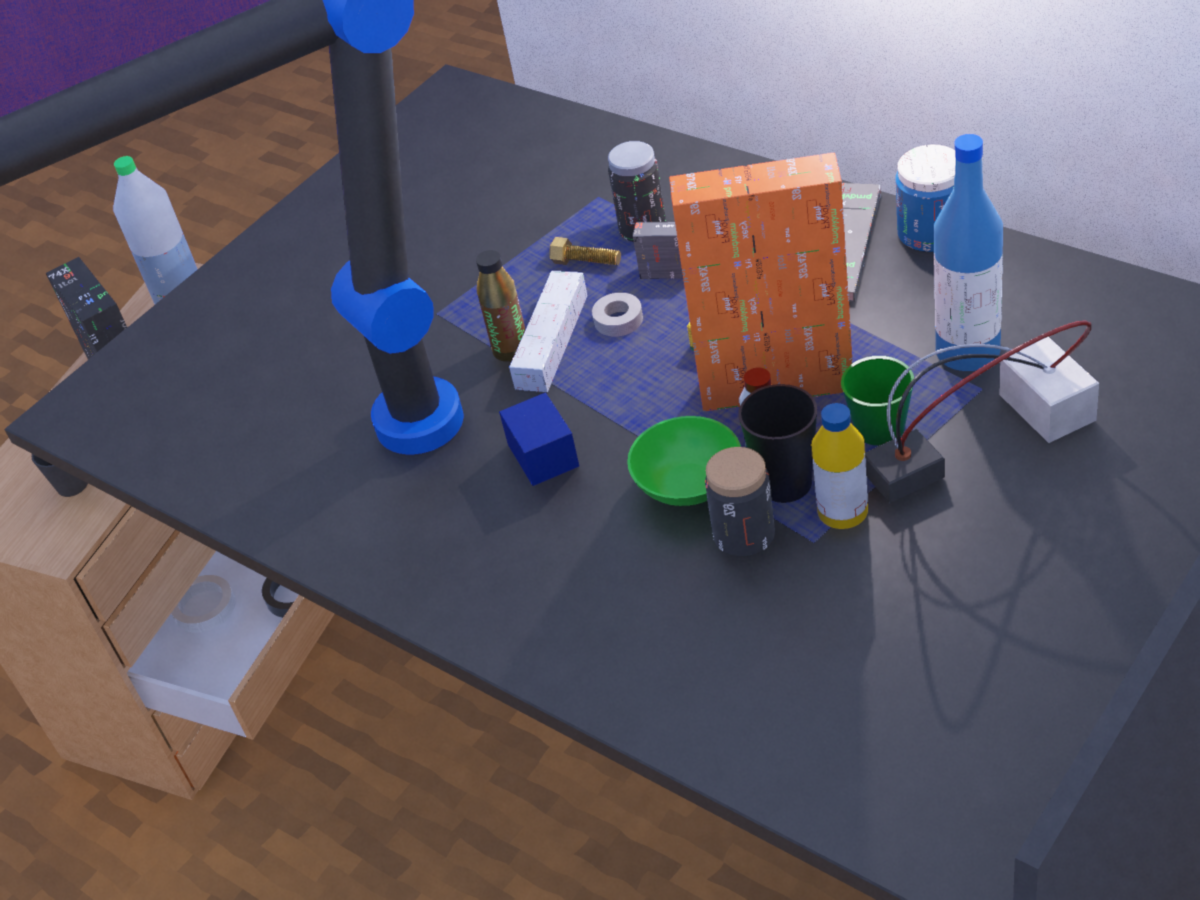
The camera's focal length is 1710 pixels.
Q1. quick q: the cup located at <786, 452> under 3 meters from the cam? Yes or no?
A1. Yes.

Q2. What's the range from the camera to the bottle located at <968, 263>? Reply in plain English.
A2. 1.90 meters from the camera.

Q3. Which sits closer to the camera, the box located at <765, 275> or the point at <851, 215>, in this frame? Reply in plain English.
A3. That's the box located at <765, 275>.

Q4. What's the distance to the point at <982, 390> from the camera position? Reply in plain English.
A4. 1.99 meters.

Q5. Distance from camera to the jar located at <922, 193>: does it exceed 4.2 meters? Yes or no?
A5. No.

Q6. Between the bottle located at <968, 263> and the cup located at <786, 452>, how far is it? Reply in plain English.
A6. About 0.30 meters.

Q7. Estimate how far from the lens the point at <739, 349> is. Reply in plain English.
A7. It's about 1.96 meters away.

